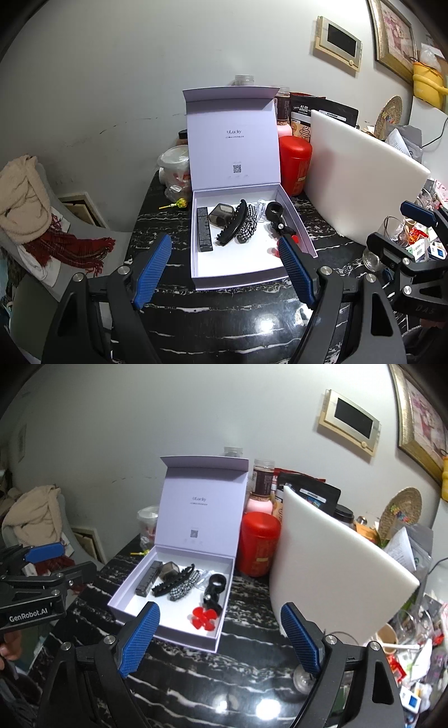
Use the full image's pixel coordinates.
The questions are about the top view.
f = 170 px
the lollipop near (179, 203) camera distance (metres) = 0.436
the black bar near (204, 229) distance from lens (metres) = 0.365
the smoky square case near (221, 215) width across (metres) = 0.058
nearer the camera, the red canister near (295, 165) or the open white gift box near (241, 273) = open white gift box
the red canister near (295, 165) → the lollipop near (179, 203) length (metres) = 0.313
